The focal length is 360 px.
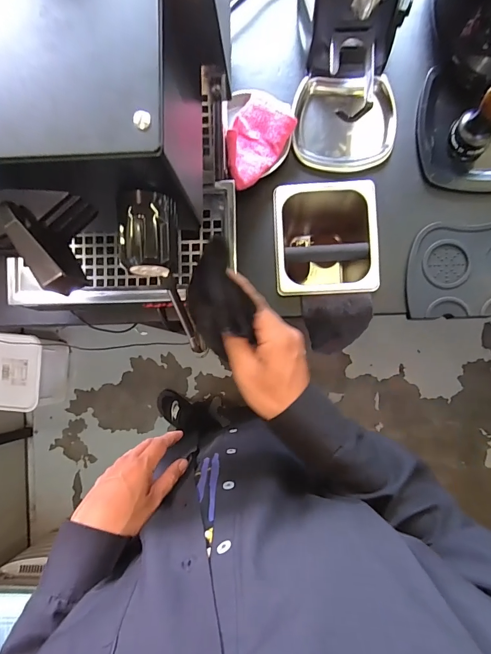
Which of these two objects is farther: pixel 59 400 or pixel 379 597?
pixel 59 400

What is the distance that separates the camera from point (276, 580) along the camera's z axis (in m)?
0.209

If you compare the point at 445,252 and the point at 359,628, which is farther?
the point at 445,252

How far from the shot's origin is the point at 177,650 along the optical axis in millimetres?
179

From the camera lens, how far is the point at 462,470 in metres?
1.368

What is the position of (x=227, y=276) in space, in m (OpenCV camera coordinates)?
(-0.015, -0.044, 0.344)

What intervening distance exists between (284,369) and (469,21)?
59.8 centimetres

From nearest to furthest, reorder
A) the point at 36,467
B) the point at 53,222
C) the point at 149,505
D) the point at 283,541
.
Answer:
the point at 283,541 → the point at 53,222 → the point at 149,505 → the point at 36,467

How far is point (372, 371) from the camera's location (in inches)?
55.62

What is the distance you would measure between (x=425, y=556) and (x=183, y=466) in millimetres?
298

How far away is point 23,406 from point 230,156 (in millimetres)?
1266

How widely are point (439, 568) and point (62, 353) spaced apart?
5.379 feet

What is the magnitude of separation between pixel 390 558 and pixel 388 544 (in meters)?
0.014

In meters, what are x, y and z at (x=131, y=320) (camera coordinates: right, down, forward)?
(-0.186, -0.004, 0.610)

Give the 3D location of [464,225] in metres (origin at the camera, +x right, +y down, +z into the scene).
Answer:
(0.344, -0.154, 0.561)

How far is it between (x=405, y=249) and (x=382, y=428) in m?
1.038

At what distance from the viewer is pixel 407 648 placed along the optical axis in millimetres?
163

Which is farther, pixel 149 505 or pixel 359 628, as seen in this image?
pixel 149 505

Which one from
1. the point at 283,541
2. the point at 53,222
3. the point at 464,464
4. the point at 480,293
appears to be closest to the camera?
the point at 283,541

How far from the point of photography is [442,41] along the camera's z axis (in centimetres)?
58.1

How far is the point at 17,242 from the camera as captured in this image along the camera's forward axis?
0.833 feet

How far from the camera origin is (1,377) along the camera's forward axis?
1.400 meters

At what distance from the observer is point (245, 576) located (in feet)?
0.717
